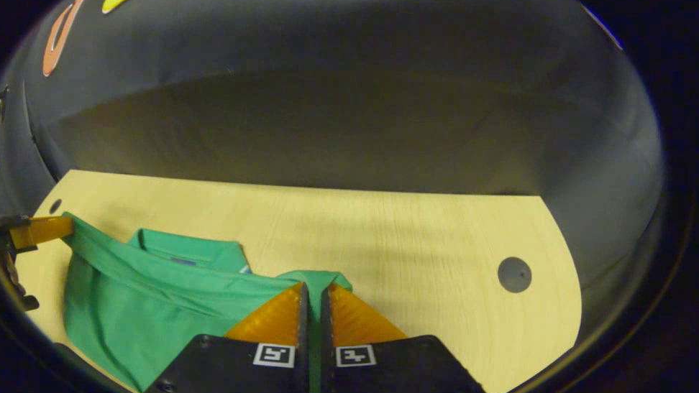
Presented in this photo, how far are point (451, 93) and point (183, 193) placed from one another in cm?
35.2

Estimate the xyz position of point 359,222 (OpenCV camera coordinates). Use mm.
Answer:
(11, 33, 255)

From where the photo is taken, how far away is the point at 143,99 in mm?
149

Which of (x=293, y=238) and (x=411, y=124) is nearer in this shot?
(x=411, y=124)

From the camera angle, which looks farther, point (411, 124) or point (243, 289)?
point (411, 124)

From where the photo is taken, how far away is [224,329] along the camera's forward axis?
0.14 meters

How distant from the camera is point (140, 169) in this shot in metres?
0.26

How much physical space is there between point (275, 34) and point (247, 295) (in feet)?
0.79

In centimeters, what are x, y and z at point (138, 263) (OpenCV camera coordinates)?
(-22.4, 8.9, 16.1)

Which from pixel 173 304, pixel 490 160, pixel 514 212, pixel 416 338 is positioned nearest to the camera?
pixel 416 338

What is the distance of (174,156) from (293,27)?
240mm

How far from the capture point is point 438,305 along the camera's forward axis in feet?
0.59

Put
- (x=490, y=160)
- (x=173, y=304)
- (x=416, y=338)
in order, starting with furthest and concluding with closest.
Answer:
(x=490, y=160) > (x=173, y=304) > (x=416, y=338)

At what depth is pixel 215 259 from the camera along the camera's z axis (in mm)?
193

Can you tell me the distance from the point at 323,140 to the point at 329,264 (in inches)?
5.37

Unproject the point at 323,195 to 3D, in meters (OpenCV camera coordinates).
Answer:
(-0.032, -0.002, 0.286)

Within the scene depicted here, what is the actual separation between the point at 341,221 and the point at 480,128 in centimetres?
18.7

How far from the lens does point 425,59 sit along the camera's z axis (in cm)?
13.9

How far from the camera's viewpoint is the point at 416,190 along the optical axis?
0.29 m

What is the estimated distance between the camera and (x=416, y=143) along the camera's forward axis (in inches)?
8.62

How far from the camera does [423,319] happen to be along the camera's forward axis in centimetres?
17.0

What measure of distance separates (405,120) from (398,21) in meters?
0.10

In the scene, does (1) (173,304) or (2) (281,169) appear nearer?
(1) (173,304)
